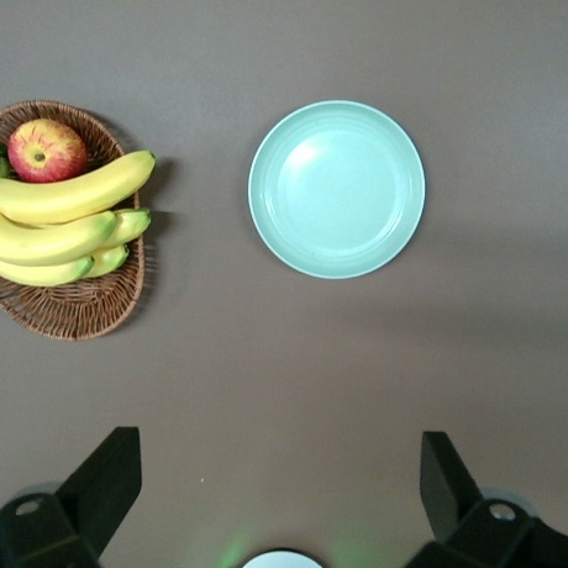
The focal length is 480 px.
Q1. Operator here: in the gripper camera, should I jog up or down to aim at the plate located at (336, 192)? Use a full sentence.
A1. In my own camera frame, to point at the plate located at (336, 192) I have to go up.

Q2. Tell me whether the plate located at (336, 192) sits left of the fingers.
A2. no

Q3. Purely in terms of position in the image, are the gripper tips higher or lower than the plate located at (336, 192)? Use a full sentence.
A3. In the image, the gripper tips appear lower than the plate located at (336, 192).

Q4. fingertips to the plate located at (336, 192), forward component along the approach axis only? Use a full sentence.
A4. The approach depth from the fingertips to the plate located at (336, 192) is about 40.7 centimetres.

